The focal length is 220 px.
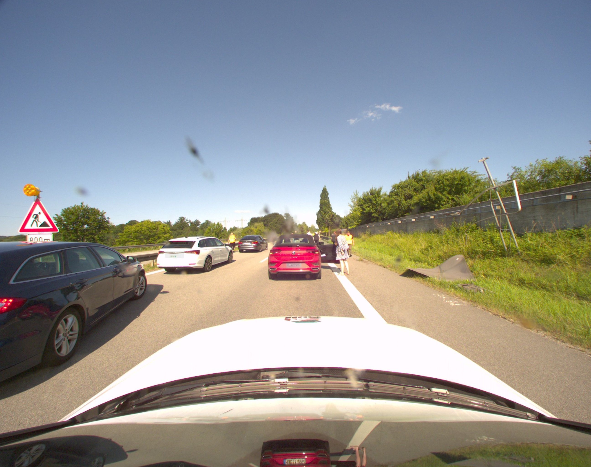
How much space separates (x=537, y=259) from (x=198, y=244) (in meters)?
11.6

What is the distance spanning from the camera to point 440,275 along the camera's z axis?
7.65 metres

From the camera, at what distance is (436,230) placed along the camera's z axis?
46.7ft

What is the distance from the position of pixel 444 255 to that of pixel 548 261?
4.23 meters

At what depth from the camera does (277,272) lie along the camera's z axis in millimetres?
7012

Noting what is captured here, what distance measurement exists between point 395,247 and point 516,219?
293 inches

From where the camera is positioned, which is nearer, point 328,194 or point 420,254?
point 420,254

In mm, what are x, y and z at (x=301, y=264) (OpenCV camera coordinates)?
(63, 994, 6953)

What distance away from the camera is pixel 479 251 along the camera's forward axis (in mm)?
8986

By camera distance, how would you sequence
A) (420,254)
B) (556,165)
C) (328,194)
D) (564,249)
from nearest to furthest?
1. (564,249)
2. (556,165)
3. (420,254)
4. (328,194)

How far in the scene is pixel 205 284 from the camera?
22.3 ft

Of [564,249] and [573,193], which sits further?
[573,193]

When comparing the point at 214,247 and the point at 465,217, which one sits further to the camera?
the point at 465,217

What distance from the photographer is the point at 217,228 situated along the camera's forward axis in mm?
72072

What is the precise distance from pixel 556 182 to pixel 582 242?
4043 mm

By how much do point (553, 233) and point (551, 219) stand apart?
1.17m

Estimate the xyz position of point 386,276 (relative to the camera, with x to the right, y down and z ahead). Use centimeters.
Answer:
(306, 152, 776)

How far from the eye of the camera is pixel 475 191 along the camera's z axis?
50.4ft

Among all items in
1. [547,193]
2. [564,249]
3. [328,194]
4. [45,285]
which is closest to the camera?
[45,285]

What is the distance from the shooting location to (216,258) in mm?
10083

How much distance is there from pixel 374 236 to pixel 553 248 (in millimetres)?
17306

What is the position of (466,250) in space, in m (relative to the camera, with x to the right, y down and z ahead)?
(7.22, 0.78, 9.55)

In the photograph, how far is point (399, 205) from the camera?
23.9 metres
